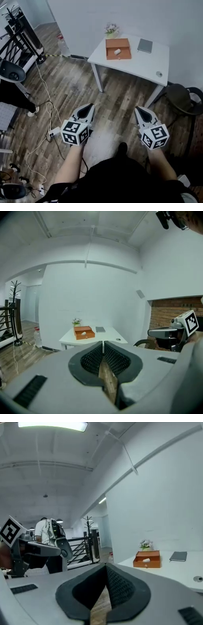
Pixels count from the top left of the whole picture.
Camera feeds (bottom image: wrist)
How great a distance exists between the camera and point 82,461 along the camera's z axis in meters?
2.24

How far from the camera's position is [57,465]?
2.04 m

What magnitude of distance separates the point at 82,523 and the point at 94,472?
3192 mm

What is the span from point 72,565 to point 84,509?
2460 millimetres

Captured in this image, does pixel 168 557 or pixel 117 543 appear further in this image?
pixel 117 543

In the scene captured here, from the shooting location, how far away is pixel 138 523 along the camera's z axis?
3.963 feet

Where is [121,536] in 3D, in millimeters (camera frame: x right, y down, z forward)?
(429, 276, 1606)

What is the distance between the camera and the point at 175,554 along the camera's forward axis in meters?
0.60

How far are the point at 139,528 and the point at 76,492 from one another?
439.5 centimetres

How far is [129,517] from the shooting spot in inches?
54.82

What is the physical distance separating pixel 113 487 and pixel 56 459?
2105mm

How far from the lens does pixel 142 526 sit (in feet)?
3.79

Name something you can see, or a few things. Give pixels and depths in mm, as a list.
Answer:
- orange box [147, 559]: 654 mm

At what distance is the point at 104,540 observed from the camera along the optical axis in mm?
5603

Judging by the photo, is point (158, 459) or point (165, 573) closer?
point (165, 573)

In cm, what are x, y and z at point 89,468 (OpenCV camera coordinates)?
(-48.0, -206.6, 252.1)

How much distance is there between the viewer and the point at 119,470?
1445 mm

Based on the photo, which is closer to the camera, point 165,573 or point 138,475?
point 165,573
